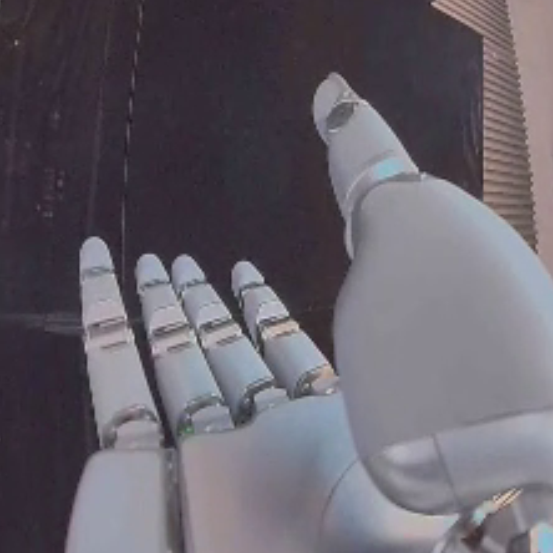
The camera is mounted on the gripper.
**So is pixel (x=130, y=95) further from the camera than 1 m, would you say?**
No.

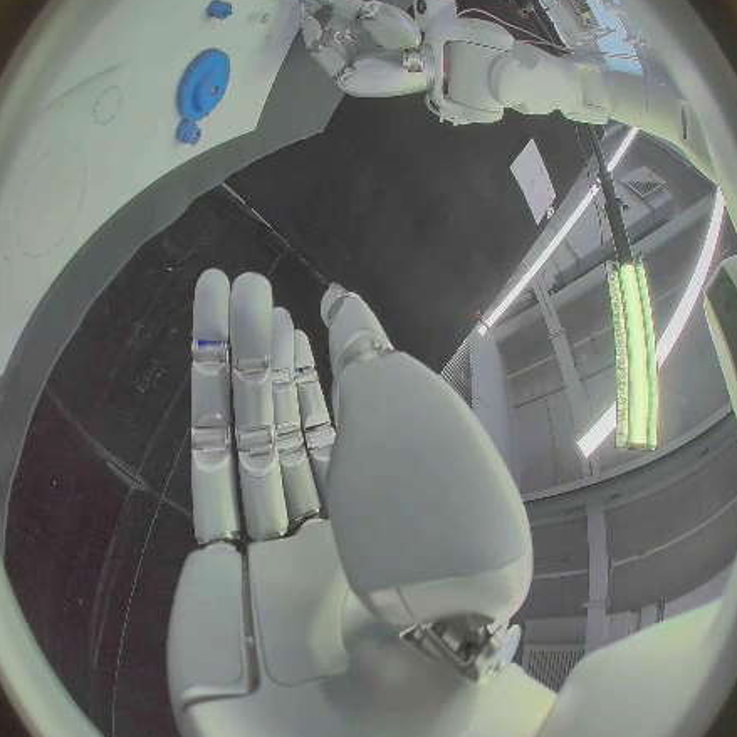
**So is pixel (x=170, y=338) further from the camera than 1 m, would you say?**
No.

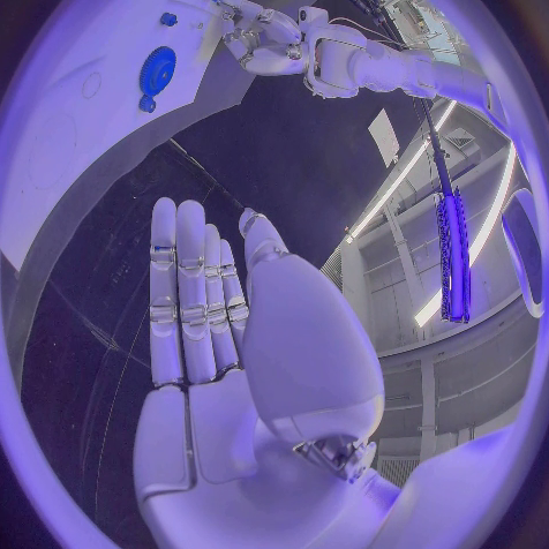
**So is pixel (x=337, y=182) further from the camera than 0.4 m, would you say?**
Yes.

